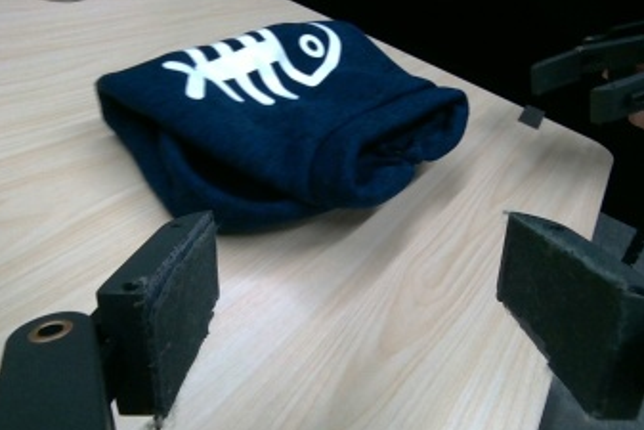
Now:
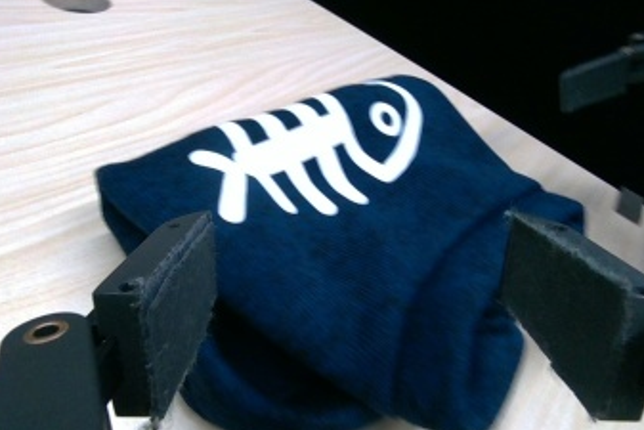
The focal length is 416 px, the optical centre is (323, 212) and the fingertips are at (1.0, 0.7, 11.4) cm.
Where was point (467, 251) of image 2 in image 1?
[367, 114]
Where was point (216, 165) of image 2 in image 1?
[182, 69]
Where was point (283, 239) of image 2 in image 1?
[233, 111]
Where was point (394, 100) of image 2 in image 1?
[318, 33]
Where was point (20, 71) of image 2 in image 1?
[22, 42]
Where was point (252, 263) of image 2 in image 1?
[210, 118]
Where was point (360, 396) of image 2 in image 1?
[288, 190]
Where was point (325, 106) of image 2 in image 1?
[263, 36]
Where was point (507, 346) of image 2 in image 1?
[398, 169]
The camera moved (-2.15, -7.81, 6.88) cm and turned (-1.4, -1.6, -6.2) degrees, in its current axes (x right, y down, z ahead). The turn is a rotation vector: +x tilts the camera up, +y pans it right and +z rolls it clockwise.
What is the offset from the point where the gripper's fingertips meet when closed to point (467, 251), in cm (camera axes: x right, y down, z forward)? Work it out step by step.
Same point in image 1: (367, 114)
Lens distortion: small
With the camera's turn undone = (367, 114) rotated by (1.4, 1.6, 6.2) degrees = (390, 109)
Shift in y = 109 - 251 = -142 px
Pixels from centre = 109 - 212 = -103 px
Depth = (focal length * move down - pixels from centre * move ahead) / shift = (416 * (-7.81) - (-103) * 6.88) / (-142) = (-3248.96 - (-708.64)) / (-142) = -2540.32 / (-142) = 17.9 cm
Right of the camera = (x - centre x) * depth / focal length = (467 - 323) * 17.9 / 416 = 6.2 cm
Down from the camera = (y - centre y) * depth / focal length = (251 - 212) * 17.9 / 416 = 1.7 cm
From the fingertips = (right, down, depth) - fingertips = (6.2, 1.7, 17.9) - (1.0, 0.7, 11.4) = (5.2, 1.0, 6.5) cm
Would the fingertips close on that exact spot? no
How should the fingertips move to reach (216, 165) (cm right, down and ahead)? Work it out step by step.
Same point in image 1: (182, 69)
Lens distortion: small
With the camera's turn undone = (182, 69) rotated by (1.4, 1.6, 6.2) degrees = (210, 45)
Shift in y = 45 - 165 = -120 px
Pixels from centre = 45 - 212 = -167 px
Depth = (focal length * move down - pixels from centre * move ahead) / shift = (416 * (-7.81) - (-167) * 6.88) / (-120) = (-3248.96 - (-1148.96)) / (-120) = -2100 / (-120) = 17.5 cm
Right of the camera = (x - centre x) * depth / focal length = (216 - 323) * 17.5 / 416 = -4.5 cm
Down from the camera = (y - centre y) * depth / focal length = (165 - 212) * 17.5 / 416 = -2.0 cm
From the fingertips = (right, down, depth) - fingertips = (-4.5, -2.0, 17.5) - (1.0, 0.7, 11.4) = (-5.5, -2.7, 6.1) cm
Would the fingertips close on that exact spot? no
